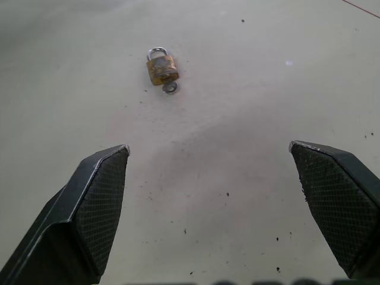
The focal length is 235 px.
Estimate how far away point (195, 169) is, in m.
0.16
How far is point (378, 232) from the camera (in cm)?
5.7
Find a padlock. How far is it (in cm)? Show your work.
Position in the image: (163, 69)
Opposite edges: (148, 70), (173, 61)
Size in the image = sqrt((173 - 148)^2 + (70 - 61)^2) = 27 px
Real size ≈ 2.3 cm
Depth = focal length * real size / size in the image = 235 * 2.3 / 27 = 20.0 cm
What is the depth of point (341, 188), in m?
0.07
